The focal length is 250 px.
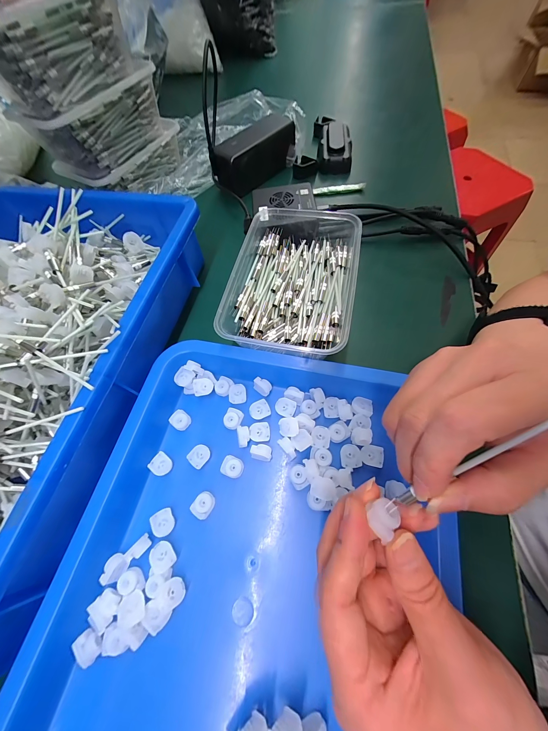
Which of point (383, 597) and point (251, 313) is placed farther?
point (251, 313)

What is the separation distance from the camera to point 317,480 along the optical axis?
0.20 meters

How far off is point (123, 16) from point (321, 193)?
71.3 cm

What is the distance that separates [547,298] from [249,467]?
300mm

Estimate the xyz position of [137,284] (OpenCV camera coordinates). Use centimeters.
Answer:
(-13.8, -8.1, 25.1)

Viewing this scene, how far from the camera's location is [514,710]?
0.09 meters

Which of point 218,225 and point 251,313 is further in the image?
point 218,225

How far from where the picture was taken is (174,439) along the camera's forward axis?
0.779 feet

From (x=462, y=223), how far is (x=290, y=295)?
27.3cm

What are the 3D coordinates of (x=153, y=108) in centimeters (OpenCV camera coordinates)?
(-16.5, -35.3, 34.3)

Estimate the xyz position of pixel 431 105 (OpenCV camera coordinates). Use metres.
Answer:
(0.355, -0.586, 0.563)

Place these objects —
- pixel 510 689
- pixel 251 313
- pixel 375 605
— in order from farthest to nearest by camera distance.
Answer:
pixel 251 313 → pixel 375 605 → pixel 510 689

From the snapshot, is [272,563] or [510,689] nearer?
[510,689]

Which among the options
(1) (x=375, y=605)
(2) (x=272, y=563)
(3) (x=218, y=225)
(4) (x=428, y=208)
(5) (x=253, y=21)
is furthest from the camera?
(5) (x=253, y=21)

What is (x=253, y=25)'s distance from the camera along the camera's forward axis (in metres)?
0.60

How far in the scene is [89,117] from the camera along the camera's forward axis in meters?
0.29

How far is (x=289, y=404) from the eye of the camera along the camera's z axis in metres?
0.24

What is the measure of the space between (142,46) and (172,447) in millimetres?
895

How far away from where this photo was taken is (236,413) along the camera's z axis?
9.35 inches

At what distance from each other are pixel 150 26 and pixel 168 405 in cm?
82.8

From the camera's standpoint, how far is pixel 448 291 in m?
0.29

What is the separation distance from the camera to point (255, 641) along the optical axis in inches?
6.88

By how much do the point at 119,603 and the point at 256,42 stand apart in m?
1.06
